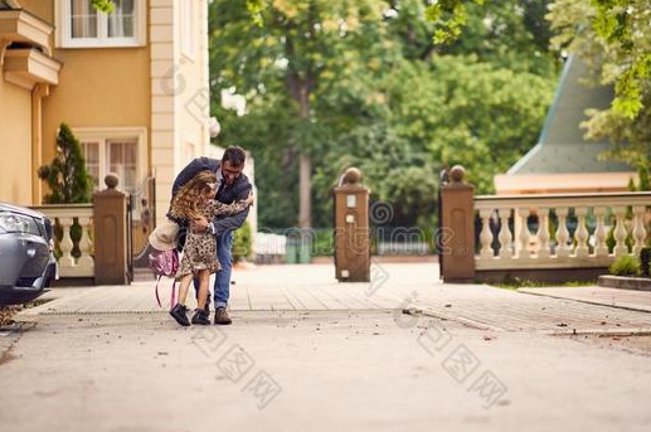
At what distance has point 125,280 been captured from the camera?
1990 centimetres

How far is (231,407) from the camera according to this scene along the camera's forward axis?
6430 millimetres

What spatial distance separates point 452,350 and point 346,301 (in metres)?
5.88

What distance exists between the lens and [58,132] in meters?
23.1

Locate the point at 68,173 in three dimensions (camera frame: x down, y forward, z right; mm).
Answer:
(-681, 21533, -4085)

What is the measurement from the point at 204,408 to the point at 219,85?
128ft

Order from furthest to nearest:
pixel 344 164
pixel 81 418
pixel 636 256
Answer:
pixel 344 164
pixel 636 256
pixel 81 418

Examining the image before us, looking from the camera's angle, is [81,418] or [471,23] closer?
[81,418]

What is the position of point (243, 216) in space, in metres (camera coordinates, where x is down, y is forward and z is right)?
(0.00, 11.77, -0.71)

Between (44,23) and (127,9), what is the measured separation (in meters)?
3.47

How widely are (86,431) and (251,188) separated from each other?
6.33 metres

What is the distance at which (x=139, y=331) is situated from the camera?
10963 mm

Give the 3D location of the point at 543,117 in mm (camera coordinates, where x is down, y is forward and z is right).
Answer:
(-3425, 47207, 7598)

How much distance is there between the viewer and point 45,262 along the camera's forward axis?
11.7m

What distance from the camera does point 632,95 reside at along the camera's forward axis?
1713cm

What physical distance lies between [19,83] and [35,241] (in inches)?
471

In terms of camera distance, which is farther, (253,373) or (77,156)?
(77,156)

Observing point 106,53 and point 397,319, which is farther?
point 106,53

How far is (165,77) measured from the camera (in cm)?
2485

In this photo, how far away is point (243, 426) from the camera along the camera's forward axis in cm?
586

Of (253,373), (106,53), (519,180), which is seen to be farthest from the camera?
(519,180)

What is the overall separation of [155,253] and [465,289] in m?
6.04

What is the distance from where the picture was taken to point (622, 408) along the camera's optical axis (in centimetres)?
626
